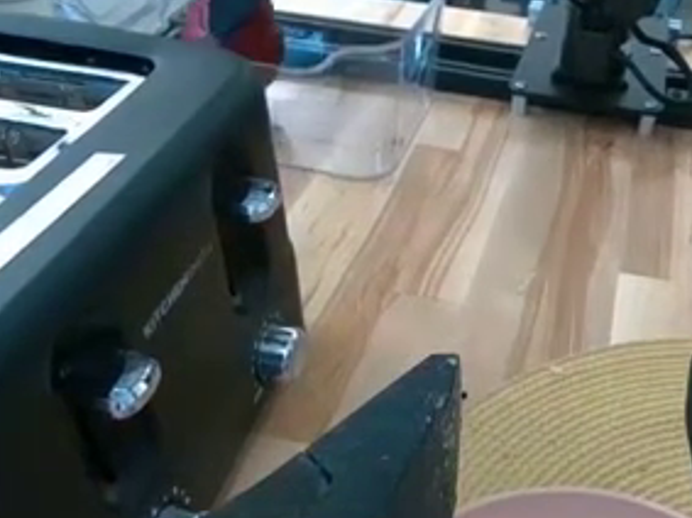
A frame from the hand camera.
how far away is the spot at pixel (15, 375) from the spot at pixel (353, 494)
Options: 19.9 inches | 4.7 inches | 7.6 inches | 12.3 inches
7.6 inches
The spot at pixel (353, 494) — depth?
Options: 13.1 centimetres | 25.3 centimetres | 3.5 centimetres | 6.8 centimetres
6.8 centimetres
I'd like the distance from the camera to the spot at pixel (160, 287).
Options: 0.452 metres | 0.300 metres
0.300 metres
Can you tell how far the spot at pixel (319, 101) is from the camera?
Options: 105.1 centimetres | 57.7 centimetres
57.7 centimetres
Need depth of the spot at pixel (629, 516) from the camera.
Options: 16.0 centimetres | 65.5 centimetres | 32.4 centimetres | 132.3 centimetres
32.4 centimetres
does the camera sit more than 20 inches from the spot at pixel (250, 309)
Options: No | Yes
No
